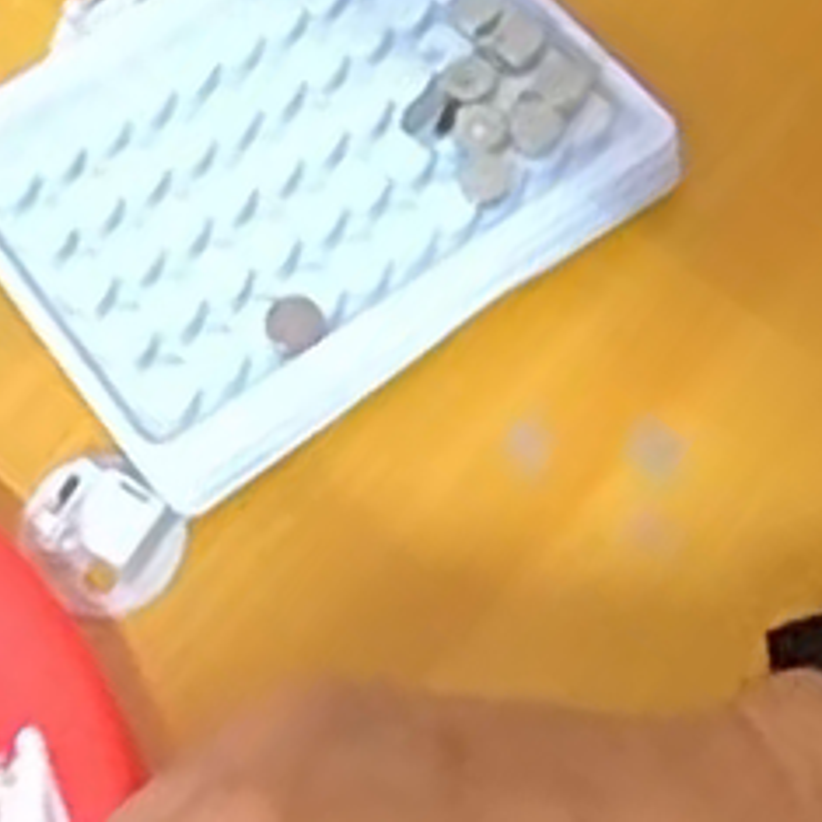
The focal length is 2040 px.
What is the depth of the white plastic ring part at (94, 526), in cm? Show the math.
Edges: (41, 480), (163, 592)
Real size ≈ 3.2 cm
Size in the image = √((163 - 41)² + (592 - 480)²) = 166 px
Distance from the camera = focal length × real size / size in the image = 2040 × 3.2 / 166 = 39.3 cm
